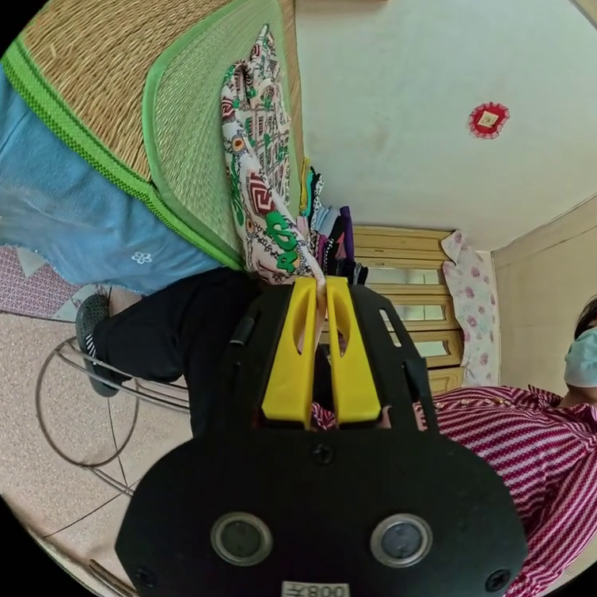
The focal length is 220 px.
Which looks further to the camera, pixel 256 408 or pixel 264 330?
pixel 264 330

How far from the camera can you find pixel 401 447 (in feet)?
0.155

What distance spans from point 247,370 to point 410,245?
226.2cm

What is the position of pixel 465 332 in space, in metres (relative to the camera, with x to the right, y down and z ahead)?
(1.596, 0.349, 1.759)

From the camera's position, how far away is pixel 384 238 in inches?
79.96

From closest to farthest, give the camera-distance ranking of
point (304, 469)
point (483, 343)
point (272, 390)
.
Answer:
point (304, 469)
point (272, 390)
point (483, 343)

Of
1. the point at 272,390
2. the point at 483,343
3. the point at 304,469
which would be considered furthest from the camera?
the point at 483,343

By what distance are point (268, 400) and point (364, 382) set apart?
0.033 m

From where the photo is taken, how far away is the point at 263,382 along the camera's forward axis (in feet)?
0.239

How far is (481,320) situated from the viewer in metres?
1.763

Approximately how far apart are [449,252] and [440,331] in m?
0.791

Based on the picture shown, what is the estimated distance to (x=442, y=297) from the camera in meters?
1.895

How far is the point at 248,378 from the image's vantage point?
0.074 m

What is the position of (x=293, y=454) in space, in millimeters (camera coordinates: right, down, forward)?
(-2, 40, 50)

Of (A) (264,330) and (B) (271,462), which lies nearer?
(B) (271,462)

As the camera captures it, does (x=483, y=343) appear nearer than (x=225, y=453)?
No

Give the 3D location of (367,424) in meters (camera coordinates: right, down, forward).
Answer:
(0.021, 0.041, 0.063)

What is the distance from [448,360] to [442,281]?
2.576ft

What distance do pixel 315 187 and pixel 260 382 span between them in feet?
4.775

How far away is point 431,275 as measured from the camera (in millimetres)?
1937

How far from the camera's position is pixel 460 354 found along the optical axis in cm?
176.1

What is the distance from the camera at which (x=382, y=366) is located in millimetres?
74

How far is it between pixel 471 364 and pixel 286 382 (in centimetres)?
242.4
